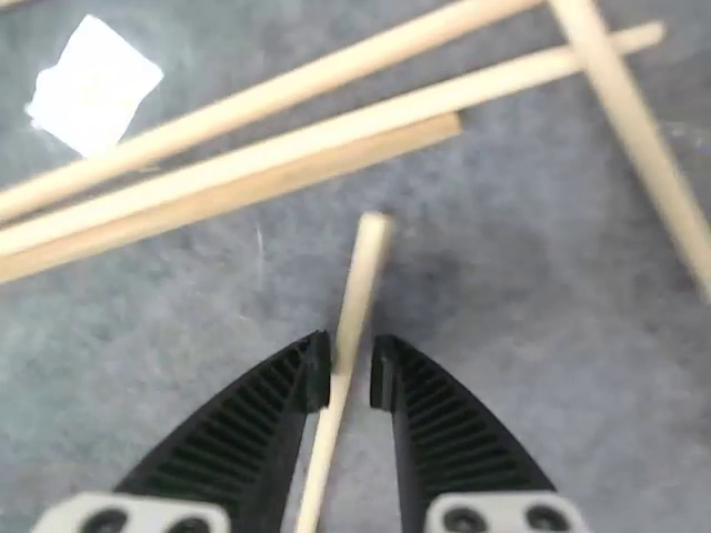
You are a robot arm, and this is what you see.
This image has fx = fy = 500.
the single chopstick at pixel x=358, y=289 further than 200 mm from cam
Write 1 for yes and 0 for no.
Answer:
0
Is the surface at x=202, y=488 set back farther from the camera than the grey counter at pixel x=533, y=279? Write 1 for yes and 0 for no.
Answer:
0
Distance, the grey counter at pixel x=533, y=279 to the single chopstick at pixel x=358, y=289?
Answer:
It's about 42 mm.
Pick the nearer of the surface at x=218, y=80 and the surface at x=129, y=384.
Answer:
Closer: the surface at x=218, y=80
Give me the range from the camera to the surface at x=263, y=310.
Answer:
Somewhere near 126 mm.
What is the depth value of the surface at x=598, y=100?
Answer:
I'd say 106 mm.
